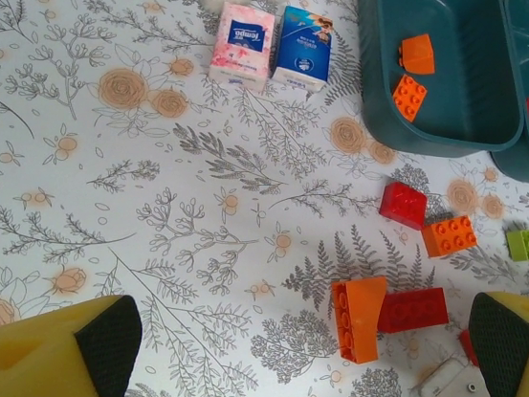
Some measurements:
Input: In 'from the camera, the orange wedge is on the ___ of the pink packet at column 242, row 37', which option is incorrect, left or right?
1: left
2: right
Output: 1
Input: Which way should the wrist shift in the image, left or right, to go from hovering above the pink packet at column 242, row 37 to hovering above the orange wedge?
1: right
2: left
Output: 1
Input: If the blue packet at column 304, row 40 and the long red brick at column 412, row 309 were packed in a box in reverse order from how the photo shows them, which side would the blue packet at column 304, row 40 be on, left or right?
1: right
2: left
Output: 1
Input: Which side of the long red brick at column 412, row 309 do I nudge, left or right, so it ends up farther from the middle of the image?
1: left
2: right
Output: 1
